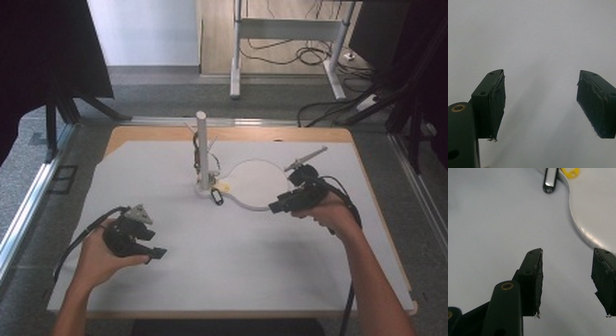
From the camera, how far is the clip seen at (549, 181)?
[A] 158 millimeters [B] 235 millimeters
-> [B]
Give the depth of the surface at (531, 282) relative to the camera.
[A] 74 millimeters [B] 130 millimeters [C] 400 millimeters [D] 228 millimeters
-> [A]
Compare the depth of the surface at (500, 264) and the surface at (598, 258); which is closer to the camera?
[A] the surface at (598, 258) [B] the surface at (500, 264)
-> [A]
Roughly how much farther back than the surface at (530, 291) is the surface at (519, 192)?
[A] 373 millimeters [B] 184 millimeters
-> [B]
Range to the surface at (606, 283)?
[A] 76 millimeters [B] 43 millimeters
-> [A]
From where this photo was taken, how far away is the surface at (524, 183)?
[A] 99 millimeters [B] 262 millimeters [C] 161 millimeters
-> [B]
